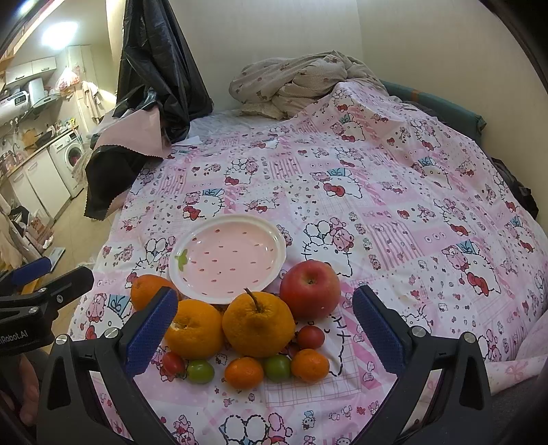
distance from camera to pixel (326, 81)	29.7 inches.
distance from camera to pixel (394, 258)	12.0 inches.
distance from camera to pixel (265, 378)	8.1 inches.
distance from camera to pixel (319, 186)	18.9 inches.
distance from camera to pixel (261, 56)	48.4 inches.
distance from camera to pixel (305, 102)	33.3 inches.
